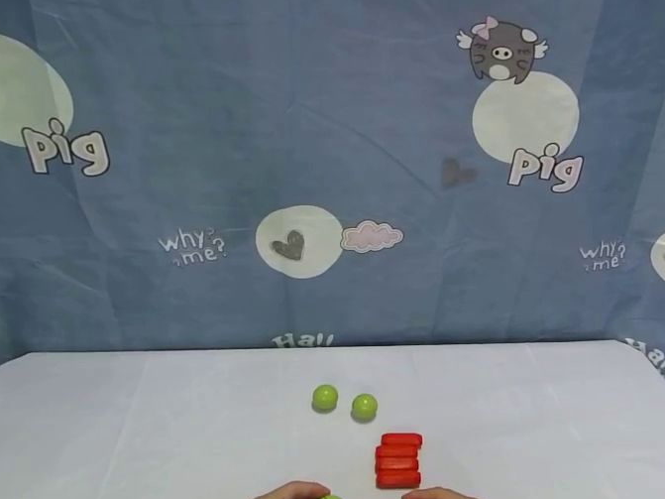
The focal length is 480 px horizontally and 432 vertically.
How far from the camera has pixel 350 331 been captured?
80.3cm

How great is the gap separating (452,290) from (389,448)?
0.286 m

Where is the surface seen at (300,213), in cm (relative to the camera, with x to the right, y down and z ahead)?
(-4.4, -5.5, 67.6)

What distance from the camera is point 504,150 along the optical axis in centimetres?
61.8

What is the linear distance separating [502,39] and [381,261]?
0.381m

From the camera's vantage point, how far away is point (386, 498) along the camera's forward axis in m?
0.545

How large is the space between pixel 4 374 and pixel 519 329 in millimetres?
776

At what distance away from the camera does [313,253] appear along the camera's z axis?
714 mm

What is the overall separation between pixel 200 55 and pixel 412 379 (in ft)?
1.850

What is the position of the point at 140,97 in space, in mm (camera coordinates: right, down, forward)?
(-223, -200, 588)

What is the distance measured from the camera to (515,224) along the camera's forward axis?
2.270 ft

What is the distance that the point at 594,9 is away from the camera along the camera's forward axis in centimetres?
49.2

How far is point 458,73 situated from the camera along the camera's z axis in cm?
57.4

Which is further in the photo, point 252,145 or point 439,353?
point 439,353

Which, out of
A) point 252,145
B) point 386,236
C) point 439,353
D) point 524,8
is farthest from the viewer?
point 439,353

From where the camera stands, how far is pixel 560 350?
0.769 metres

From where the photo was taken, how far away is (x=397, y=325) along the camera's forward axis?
2.627 ft

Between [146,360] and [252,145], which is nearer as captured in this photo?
[252,145]

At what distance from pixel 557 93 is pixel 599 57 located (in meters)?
0.067

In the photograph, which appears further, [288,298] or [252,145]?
[288,298]

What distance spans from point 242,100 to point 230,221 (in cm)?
18.4

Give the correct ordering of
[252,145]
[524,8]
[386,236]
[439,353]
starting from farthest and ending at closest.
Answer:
[439,353] > [386,236] > [252,145] > [524,8]

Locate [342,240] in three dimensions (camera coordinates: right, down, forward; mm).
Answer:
(17, -15, 712)
